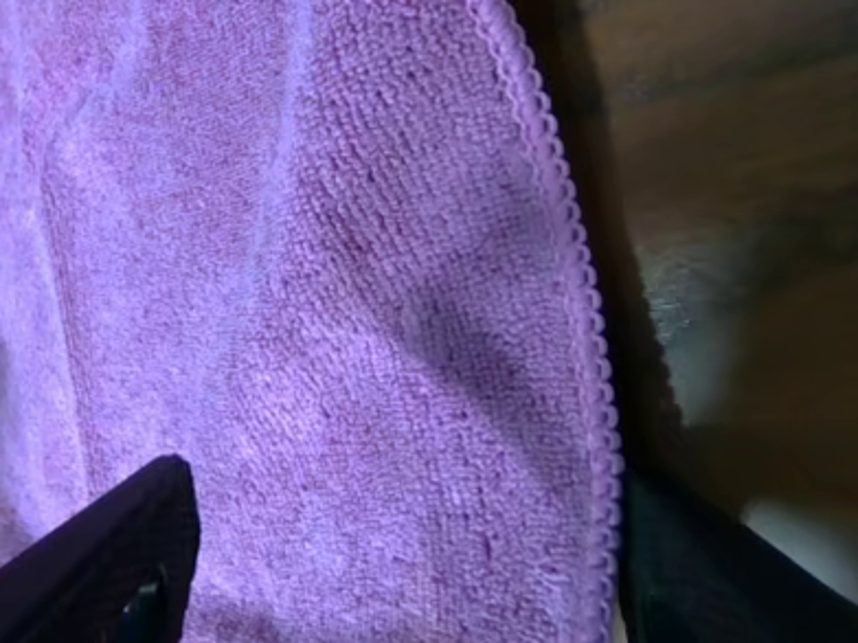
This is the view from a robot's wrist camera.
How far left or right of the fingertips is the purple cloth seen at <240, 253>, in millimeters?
32 millimeters to the left

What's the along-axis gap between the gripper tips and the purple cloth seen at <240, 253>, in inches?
about 2.2 inches

